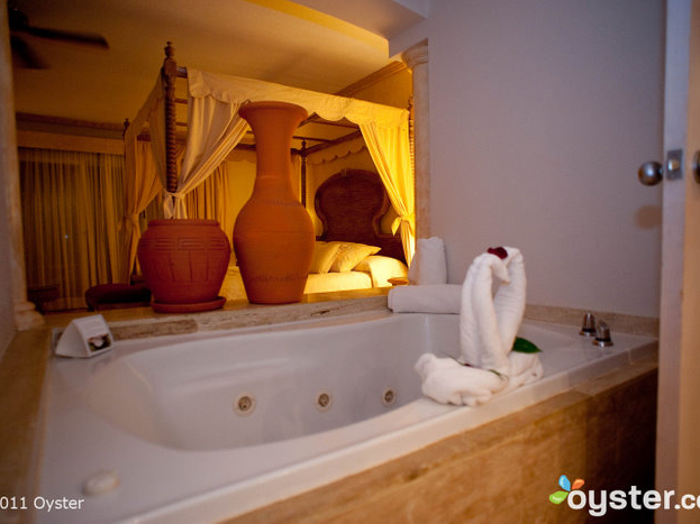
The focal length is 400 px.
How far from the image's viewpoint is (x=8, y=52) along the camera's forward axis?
1.54 metres

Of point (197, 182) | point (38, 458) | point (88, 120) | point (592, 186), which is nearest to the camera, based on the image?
point (38, 458)

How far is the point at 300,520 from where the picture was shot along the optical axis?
509mm

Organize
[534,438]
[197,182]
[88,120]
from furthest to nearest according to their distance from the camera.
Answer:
[88,120], [197,182], [534,438]

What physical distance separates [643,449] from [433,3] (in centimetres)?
223

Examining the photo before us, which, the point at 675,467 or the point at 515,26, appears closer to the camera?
the point at 675,467

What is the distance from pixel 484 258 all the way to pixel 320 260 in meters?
3.52

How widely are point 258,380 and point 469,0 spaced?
1992mm

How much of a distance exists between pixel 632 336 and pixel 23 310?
2.17 metres

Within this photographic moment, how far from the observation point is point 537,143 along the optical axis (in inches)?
65.6

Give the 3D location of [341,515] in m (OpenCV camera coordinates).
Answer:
(-0.01, 0.34, 0.53)

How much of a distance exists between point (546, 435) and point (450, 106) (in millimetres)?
1733

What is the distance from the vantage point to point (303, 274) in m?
1.82

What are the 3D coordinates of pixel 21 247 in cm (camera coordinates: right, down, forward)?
(-127, -6, 154)

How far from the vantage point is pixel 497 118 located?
1825 mm

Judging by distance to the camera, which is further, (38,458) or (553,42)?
(553,42)

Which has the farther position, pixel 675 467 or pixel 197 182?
pixel 197 182

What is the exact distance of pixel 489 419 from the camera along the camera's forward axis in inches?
31.0

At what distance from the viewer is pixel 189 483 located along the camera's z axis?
540mm

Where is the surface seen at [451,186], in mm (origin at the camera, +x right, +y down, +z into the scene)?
(533, -396, 2090)

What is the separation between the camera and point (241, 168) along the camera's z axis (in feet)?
23.2

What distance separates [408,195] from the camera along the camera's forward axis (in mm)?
3938

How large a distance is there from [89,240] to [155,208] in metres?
1.14
